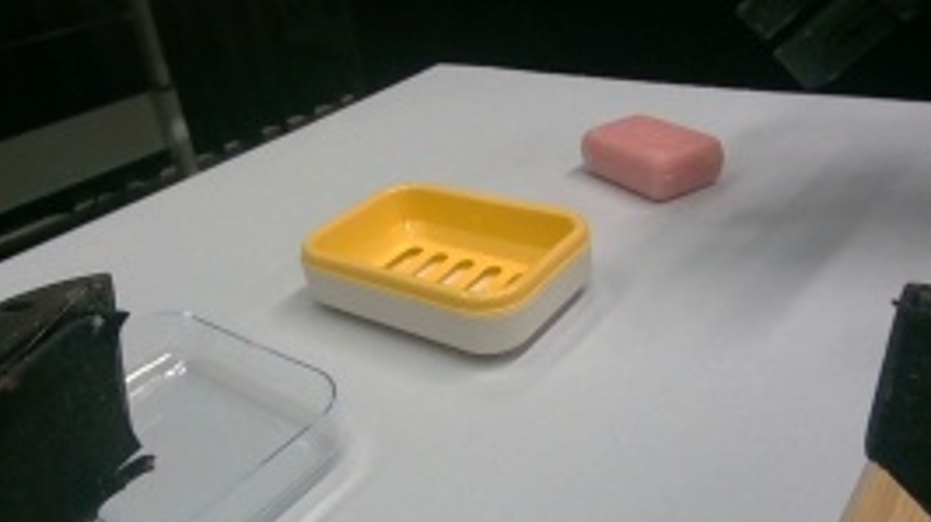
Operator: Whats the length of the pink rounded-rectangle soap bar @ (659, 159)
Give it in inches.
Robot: About 3.3 in.
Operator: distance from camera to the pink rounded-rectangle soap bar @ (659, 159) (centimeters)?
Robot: About 44.6 cm.
